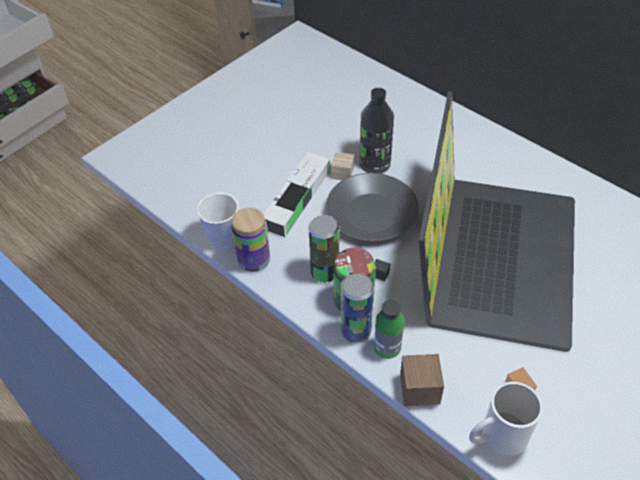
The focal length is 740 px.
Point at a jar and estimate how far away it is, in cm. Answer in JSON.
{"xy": [251, 239], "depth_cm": 128.8}
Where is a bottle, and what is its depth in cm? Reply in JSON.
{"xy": [389, 330], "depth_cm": 117.7}
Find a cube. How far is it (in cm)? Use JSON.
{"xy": [342, 166], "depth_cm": 148.2}
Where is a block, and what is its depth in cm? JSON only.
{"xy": [382, 269], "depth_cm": 132.6}
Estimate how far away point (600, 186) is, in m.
1.486
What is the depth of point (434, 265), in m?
1.259
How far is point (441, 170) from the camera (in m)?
1.257
